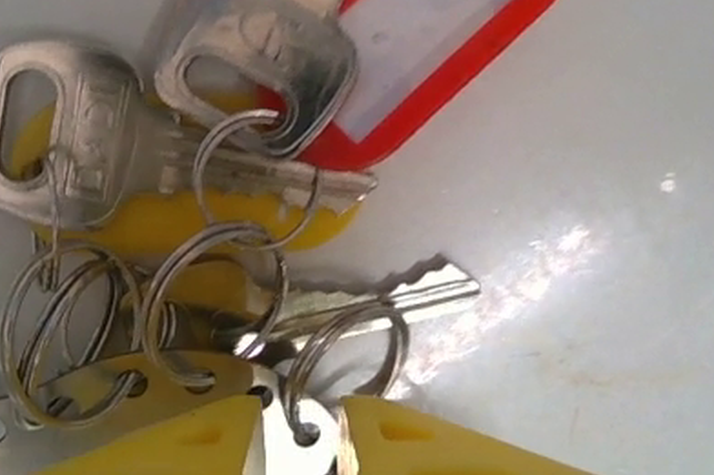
Input: Someone wants to drag the red tag @ [436, 22] to the yellow tag @ [197, 217]. Do they drag it right or left in the picture?
a) right
b) left
Output: b
Input: Would a 1.3 cm forward shift leave the gripper's fingertips short of the red tag @ [436, 22]?
a) Yes
b) No
Output: a
Input: In the image, going from the red tag @ [436, 22] to the yellow tag @ [197, 217], is the direction up or down?
a) up
b) down
Output: b
